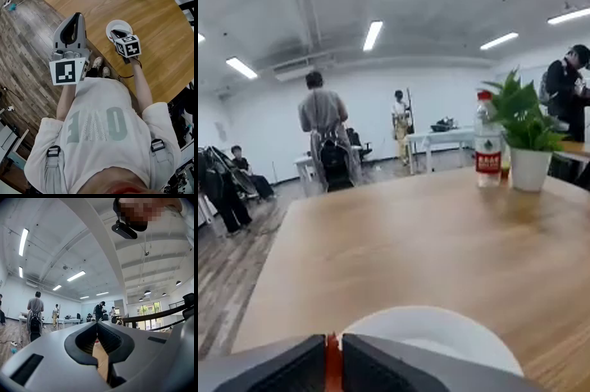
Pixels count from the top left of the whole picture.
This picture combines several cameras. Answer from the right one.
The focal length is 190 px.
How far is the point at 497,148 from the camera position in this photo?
57.6cm

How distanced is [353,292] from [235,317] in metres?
1.468

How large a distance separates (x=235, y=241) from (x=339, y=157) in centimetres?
190.2

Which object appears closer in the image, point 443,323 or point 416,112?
point 443,323

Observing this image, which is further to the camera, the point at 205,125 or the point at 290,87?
the point at 290,87

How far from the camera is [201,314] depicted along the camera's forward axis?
85.3 centimetres

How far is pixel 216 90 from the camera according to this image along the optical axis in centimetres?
369.3

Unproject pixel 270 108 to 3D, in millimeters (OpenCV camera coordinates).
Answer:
(-3263, -2690, 4708)

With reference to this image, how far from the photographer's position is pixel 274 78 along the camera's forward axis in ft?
14.786

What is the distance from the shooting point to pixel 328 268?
0.291 metres

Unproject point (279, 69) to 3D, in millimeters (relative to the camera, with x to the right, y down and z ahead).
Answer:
(-2593, -3390, 4119)

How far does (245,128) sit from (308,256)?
6287 mm

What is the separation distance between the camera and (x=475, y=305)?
0.215 metres

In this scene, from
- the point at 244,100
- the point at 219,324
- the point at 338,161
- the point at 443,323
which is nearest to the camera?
the point at 443,323

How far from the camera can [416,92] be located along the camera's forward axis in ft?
18.703

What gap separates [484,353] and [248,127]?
654.7 cm

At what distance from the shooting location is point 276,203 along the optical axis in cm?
352.9
